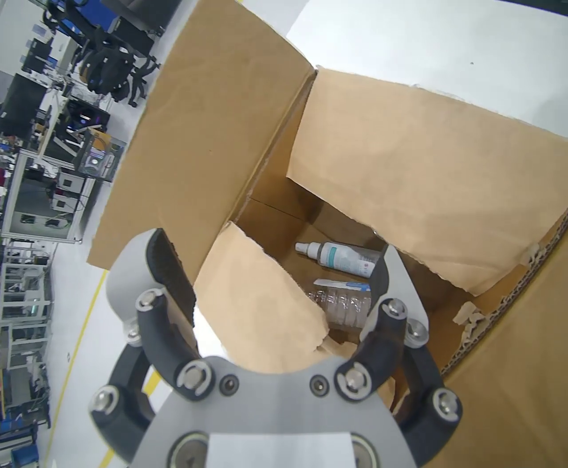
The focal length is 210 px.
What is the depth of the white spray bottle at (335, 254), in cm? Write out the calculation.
True span ≈ 3.7 cm
Endpoints: (332, 268), (339, 243)
Span in the image = √((339 - 332)² + (268 - 243)²) = 26 px
Depth = focal length · true span / span in the image = 210 · 3.7 / 26 = 29.9 cm
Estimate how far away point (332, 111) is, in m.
0.21
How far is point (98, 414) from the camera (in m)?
0.06
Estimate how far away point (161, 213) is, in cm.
22.9
